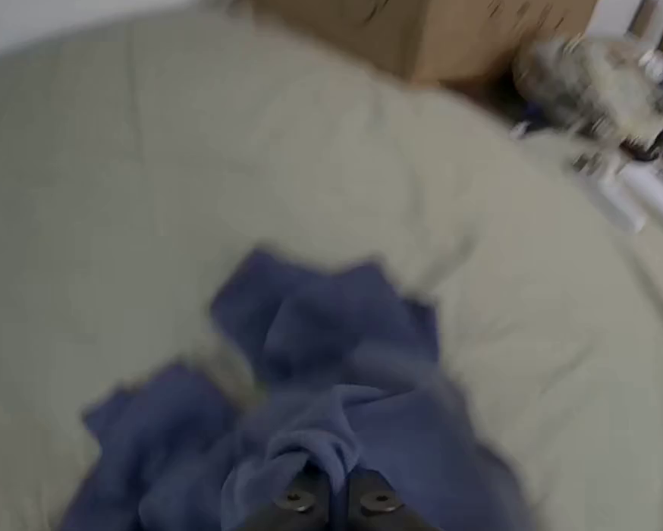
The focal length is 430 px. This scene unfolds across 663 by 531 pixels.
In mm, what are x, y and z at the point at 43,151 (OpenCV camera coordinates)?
(-327, -133, 411)

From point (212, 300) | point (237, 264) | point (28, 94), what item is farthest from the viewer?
point (28, 94)

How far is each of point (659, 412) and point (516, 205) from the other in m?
0.255

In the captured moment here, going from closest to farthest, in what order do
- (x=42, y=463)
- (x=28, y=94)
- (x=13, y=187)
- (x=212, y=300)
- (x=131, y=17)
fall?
(x=42, y=463) → (x=212, y=300) → (x=13, y=187) → (x=28, y=94) → (x=131, y=17)

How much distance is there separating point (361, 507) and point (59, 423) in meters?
0.235

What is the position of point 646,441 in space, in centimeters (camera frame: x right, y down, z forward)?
(24.6, 13.4, 25.7)

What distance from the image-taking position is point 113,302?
293 mm

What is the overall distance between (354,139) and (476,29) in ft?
1.078

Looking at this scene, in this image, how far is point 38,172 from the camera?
1.262 feet

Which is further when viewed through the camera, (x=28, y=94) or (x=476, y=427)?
(x=28, y=94)

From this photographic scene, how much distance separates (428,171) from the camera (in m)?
0.452

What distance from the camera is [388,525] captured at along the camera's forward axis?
0.250 feet

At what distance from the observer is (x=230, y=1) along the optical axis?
851 millimetres

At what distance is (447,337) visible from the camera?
0.306 m

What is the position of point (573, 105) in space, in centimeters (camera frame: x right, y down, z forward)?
(37.3, -25.4, 57.5)

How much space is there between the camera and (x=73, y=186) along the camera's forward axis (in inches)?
14.76

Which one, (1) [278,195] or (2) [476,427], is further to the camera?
(1) [278,195]

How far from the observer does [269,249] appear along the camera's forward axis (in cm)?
34.3

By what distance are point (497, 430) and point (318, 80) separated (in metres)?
0.504

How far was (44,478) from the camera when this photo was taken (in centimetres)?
20.1

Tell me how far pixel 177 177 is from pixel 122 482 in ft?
0.936

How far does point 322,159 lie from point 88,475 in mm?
356

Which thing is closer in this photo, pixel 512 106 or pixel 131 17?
pixel 512 106
